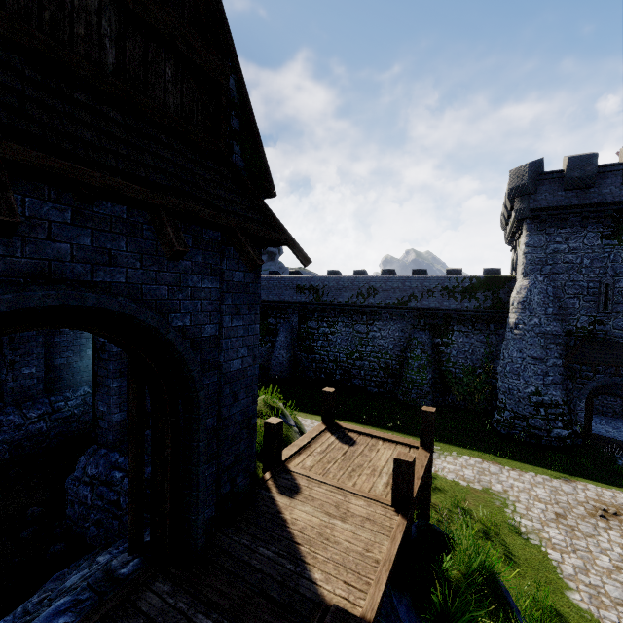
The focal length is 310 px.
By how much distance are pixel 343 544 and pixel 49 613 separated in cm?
385

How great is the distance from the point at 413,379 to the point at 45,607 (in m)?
23.6

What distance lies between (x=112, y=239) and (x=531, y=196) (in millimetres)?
23179

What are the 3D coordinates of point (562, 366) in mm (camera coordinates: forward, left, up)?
(19031, -15314, -3360)

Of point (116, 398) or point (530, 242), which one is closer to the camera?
point (116, 398)

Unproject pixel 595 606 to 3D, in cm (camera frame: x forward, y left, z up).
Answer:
(828, -754, -785)

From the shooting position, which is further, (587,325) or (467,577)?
(587,325)

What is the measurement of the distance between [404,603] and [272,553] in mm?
2209

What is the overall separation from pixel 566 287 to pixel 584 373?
5212 mm

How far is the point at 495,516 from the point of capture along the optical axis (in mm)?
11211

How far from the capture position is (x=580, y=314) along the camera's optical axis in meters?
18.6

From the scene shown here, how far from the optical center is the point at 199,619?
147 inches

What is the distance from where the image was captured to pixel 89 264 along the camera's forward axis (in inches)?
129

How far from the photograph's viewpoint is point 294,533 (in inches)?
202

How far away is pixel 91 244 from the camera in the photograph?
10.8 ft

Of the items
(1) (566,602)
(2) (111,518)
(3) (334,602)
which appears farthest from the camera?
(1) (566,602)

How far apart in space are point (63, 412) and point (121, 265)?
30.8ft

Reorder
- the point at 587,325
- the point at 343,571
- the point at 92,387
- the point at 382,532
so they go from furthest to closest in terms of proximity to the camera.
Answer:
the point at 587,325, the point at 92,387, the point at 382,532, the point at 343,571

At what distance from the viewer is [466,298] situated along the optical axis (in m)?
23.8

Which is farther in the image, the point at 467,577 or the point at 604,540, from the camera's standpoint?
the point at 604,540

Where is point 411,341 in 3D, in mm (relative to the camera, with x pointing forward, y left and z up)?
(25797, -8263, -2459)

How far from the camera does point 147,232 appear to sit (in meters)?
3.82

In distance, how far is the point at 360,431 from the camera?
930 cm
